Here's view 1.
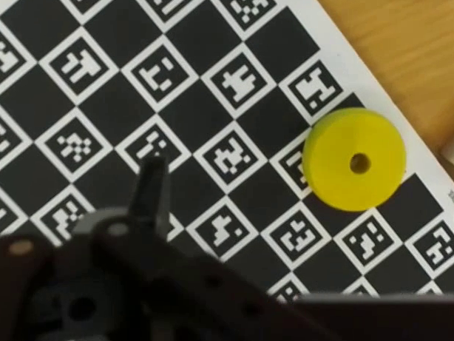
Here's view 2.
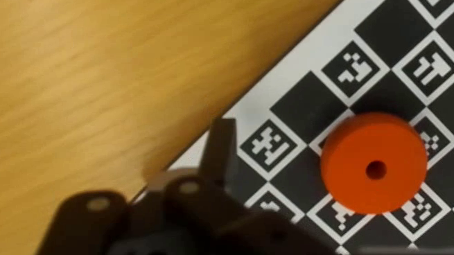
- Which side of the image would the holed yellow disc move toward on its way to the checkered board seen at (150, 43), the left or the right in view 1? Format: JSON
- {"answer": "left"}
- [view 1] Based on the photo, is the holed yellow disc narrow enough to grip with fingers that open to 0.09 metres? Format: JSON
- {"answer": true}
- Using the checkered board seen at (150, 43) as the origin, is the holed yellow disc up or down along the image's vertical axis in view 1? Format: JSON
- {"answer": "down"}
